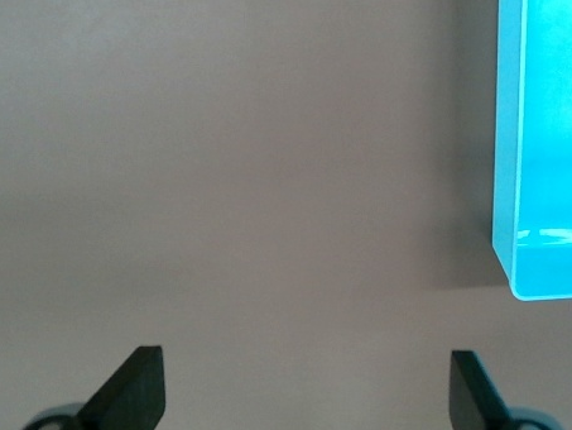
find the forward offset of the bin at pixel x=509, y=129 from the fingertips along the approach axis
Answer: Around 10.2 inches
Determine whether the bin is positioned to the right of the gripper in the frame. (yes/no)
Answer: Yes
Which vertical way does the arm shift, in its camera's picture, to aim straight at the bin?
Answer: Up
